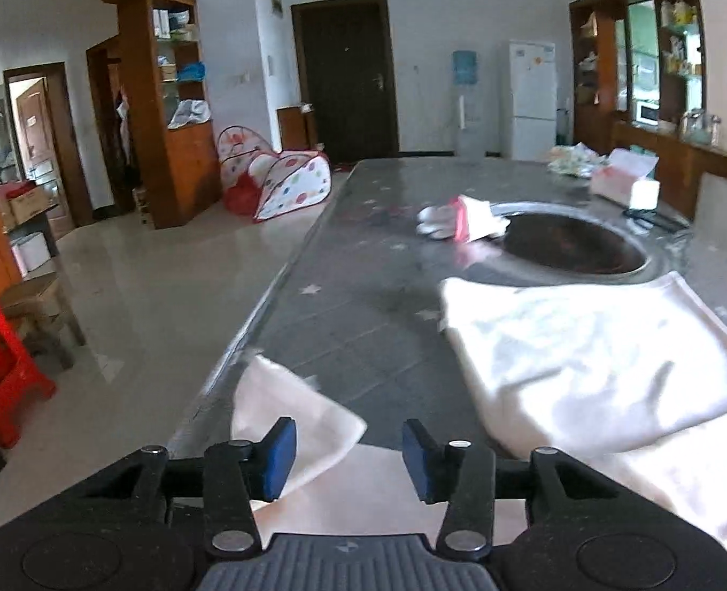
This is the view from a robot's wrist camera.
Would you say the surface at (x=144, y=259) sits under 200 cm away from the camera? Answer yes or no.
no

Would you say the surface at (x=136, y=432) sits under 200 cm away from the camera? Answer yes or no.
yes

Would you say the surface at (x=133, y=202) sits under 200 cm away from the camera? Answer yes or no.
no

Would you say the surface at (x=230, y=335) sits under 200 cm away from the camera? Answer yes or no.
yes

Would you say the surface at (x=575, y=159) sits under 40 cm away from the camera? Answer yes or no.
no

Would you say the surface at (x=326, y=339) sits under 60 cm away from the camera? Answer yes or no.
yes

